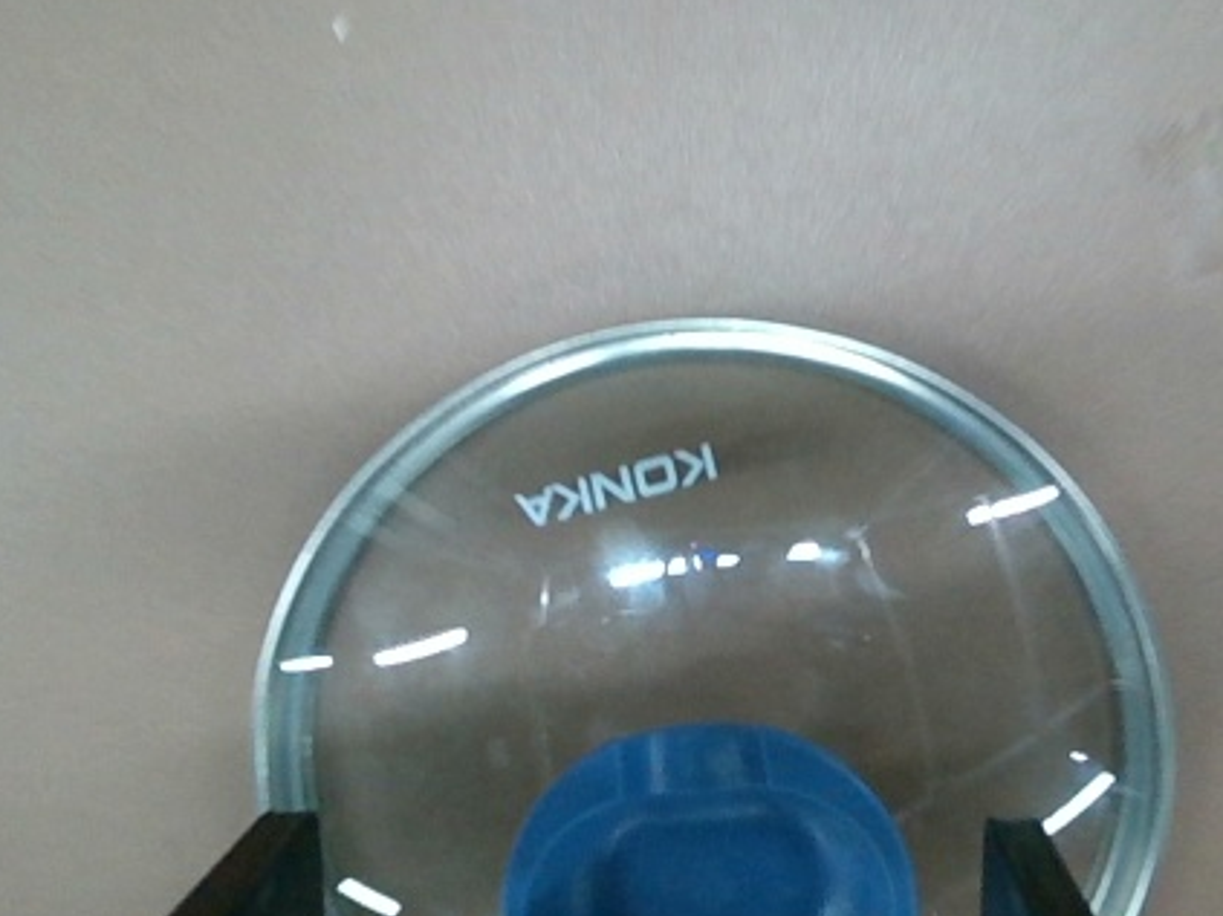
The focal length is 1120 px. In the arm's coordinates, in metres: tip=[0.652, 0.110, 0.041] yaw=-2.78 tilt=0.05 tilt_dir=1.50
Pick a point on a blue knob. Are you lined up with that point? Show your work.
Blue knob: at (712, 902)
Going straight down, the gripper lands at: (658, 837)
Error right in the image ≈ 0.009 m
Error up in the image ≈ -0.009 m
Image right, in the arm's axes = (cos(yaw), sin(yaw)) = (cos(-2.78), sin(-2.78)) = (-0.935, -0.354)
Image up, in the arm's axes = (-sin(yaw), cos(yaw)) = (0.354, -0.935)
Move = error right * image right + error up * image up = 0.009 * (-0.935, -0.354) + (-0.009) * (0.354, -0.935) = (-0.012, 0.005) m
Target = tip + move = (0.652, 0.110) + (-0.012, 0.005) = (0.640, 0.115) m
Length of the move = sqrt((-0.012)^2 + 0.005^2) = 0.013 m
Lined up (within 0.02 m)? 0.013 < 0.02, so yes
